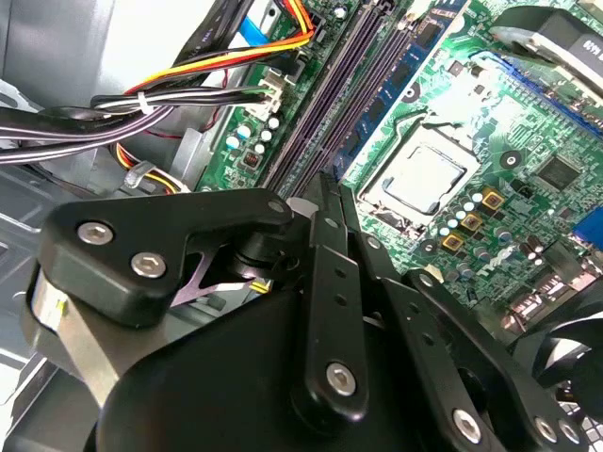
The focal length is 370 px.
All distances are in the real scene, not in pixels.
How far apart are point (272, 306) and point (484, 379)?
0.06 m

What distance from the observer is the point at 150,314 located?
0.231ft

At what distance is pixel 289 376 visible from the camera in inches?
2.67

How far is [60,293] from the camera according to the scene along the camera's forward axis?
0.233ft

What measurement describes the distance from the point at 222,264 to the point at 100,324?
0.04 m

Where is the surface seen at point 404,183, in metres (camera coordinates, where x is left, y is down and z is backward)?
(-0.064, -0.025, -0.228)

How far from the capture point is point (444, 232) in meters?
0.24

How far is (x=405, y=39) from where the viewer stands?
0.620 ft

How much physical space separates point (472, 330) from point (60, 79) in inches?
10.54

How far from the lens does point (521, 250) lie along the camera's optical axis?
0.821ft

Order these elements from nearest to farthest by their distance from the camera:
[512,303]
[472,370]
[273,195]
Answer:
1. [472,370]
2. [273,195]
3. [512,303]

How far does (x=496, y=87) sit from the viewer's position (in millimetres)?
200

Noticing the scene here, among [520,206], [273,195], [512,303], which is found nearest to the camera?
[273,195]

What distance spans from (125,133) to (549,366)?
26.2 cm

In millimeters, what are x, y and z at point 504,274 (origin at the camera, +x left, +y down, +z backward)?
(-145, 36, -263)

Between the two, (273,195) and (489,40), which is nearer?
(273,195)

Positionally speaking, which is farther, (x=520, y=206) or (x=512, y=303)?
(x=512, y=303)

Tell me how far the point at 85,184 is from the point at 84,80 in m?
0.08

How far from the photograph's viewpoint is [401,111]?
8.29 inches

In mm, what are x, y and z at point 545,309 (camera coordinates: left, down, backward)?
(-174, 61, -262)

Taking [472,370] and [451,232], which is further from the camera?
[451,232]

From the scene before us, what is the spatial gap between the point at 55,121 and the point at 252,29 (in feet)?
0.30

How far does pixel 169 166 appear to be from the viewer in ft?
0.83
